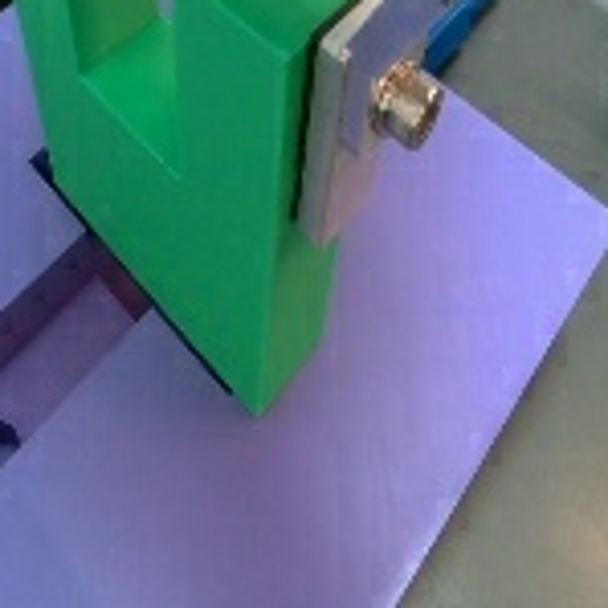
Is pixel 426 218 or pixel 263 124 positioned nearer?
pixel 263 124

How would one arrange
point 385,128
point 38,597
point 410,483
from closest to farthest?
point 385,128 → point 38,597 → point 410,483

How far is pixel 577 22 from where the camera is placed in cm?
36.6

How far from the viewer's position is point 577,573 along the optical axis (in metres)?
0.233

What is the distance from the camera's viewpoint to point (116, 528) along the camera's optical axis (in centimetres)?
17.1

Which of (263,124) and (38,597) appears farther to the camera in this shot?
(38,597)

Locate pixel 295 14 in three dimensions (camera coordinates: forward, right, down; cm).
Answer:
(11.6, -0.2, -4.0)

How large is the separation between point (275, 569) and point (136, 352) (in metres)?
0.065

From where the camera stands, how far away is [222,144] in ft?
0.446

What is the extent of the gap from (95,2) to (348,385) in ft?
0.359

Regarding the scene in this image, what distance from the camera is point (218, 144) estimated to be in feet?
0.449

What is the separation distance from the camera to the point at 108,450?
0.180 meters

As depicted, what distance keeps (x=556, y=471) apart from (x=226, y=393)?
132 millimetres

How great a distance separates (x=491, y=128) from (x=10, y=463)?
0.622 feet

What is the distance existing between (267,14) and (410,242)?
0.117 meters

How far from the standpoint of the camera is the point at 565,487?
9.71 inches

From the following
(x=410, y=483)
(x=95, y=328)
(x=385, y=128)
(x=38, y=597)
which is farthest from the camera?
(x=95, y=328)

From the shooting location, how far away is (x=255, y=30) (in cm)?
11.3

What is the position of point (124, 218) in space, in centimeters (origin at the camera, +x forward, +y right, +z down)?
(18.8, -5.4, -1.9)

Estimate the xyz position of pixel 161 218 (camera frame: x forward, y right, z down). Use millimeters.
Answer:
(171, -39, -18)

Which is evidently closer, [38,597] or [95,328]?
[38,597]

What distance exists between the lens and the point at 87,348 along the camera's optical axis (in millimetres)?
217

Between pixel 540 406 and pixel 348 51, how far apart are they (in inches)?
7.18
